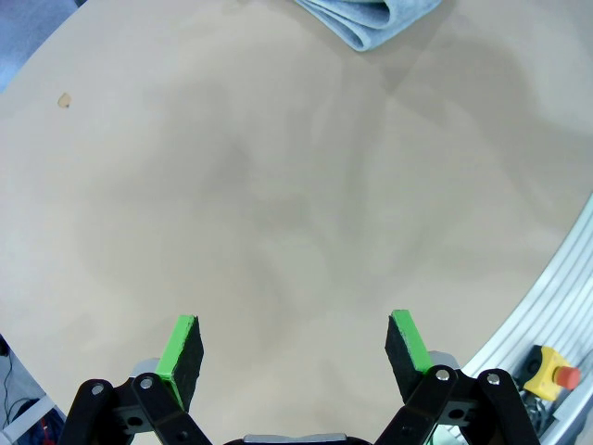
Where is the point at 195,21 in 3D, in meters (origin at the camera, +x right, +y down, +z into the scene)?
(-0.102, -0.208, 0.287)

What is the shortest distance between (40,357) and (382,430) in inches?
15.12

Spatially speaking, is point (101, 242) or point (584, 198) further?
point (584, 198)

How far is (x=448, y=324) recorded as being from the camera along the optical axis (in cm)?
30.6

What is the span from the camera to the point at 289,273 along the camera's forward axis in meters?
0.295

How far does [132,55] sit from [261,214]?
0.213 metres

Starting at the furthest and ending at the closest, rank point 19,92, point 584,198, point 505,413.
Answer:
point 584,198, point 19,92, point 505,413

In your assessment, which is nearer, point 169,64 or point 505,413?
point 505,413

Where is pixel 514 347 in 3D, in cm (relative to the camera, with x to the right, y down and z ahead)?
(36.9, 20.2, 45.8)

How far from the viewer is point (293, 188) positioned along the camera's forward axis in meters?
0.295

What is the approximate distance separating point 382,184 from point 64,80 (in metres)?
0.351

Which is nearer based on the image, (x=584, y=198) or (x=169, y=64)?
(x=169, y=64)

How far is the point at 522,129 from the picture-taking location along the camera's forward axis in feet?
1.020

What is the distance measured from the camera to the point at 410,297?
30.3 centimetres

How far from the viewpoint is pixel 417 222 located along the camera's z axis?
303 millimetres

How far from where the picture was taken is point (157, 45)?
28.4 cm

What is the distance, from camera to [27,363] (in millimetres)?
277

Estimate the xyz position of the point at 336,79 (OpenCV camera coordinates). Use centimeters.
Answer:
(3.9, -14.0, 29.6)

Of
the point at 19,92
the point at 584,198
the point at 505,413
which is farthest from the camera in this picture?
the point at 584,198

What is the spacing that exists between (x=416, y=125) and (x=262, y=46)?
16.7 cm

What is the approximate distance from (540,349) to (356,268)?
428 mm

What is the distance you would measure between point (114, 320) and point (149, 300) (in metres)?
0.046

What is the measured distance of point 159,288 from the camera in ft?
0.944
